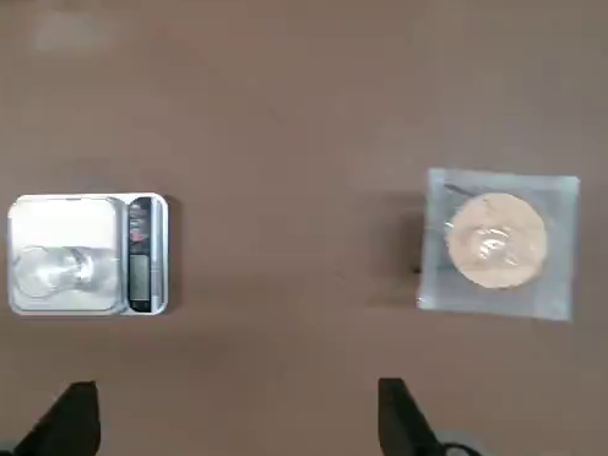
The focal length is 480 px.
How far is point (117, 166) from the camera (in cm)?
60.5
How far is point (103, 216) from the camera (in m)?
0.569
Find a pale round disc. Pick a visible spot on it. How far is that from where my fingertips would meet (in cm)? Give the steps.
Where the fingertips would meet: at (242, 382), depth ≈ 15.6 cm
Pale round disc: at (497, 238), depth ≈ 40.8 cm
Forward = object depth - fingertip depth = 40.8 - 15.6 = 25.2 cm
Right of the fingertips ≈ 20.6 cm
Down from the fingertips ≈ -3.6 cm
Distance = √(forward² + right² + down²) = √(25.2² + 20.6² + (-3.6)²) = 32.7 cm
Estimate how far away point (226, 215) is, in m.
0.581
